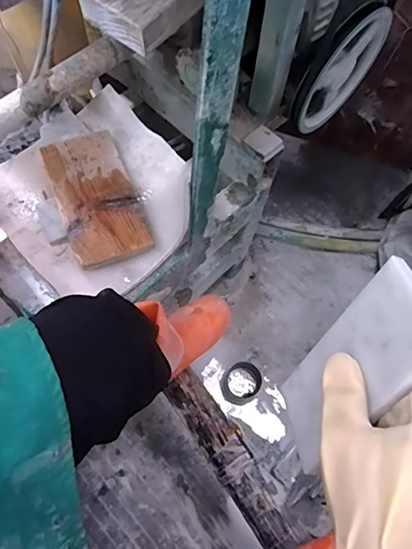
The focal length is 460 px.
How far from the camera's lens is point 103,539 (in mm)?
929

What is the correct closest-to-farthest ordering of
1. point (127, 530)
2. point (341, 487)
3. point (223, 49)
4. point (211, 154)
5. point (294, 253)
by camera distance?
point (341, 487) < point (223, 49) < point (211, 154) < point (127, 530) < point (294, 253)

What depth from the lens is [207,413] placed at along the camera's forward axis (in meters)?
0.74

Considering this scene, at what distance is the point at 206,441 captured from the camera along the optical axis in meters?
0.72

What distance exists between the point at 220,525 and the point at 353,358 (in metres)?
0.79

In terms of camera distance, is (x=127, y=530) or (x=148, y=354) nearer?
(x=148, y=354)

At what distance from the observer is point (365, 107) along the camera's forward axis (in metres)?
1.14

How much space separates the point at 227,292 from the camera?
115.2 centimetres

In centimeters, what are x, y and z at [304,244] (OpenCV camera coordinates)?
(25.3, -7.6, 119.6)

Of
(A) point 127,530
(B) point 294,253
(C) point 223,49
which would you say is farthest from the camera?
(B) point 294,253

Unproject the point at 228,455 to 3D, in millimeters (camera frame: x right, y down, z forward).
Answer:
(33, 275, 708)

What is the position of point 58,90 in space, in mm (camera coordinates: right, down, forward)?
(-189, -236, 588)

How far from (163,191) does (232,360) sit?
47.9cm

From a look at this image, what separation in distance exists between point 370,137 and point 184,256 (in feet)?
2.48

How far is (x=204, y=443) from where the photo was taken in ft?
2.36

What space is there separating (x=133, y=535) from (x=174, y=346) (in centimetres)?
50.5

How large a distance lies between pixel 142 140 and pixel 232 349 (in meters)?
0.53

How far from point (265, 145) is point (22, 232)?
410 mm

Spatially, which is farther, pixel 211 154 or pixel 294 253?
pixel 294 253

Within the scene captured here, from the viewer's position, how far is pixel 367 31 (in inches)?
26.75

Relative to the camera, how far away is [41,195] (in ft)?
2.50

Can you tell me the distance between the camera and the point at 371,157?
1.28 metres

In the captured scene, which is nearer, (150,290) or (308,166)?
(150,290)
